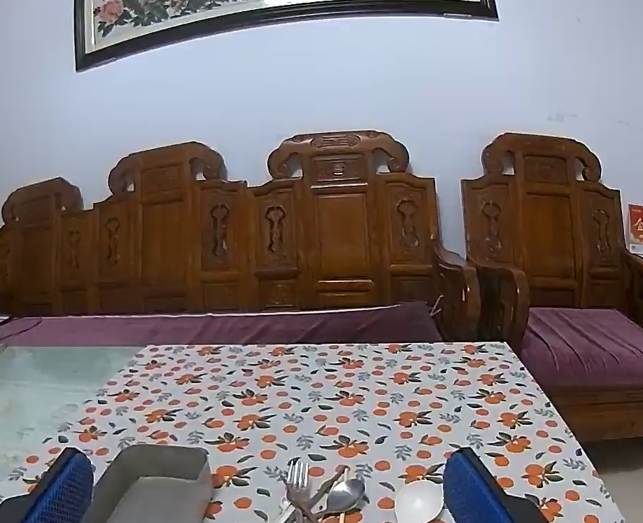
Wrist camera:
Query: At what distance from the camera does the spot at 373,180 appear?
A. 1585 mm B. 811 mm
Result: A
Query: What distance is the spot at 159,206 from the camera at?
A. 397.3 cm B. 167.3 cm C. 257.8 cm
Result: B
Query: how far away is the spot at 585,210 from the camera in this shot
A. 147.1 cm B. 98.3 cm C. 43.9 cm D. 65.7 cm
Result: A
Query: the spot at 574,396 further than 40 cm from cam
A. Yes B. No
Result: A
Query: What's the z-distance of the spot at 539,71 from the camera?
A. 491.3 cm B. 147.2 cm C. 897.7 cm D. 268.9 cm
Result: B
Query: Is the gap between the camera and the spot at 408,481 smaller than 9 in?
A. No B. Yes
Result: A
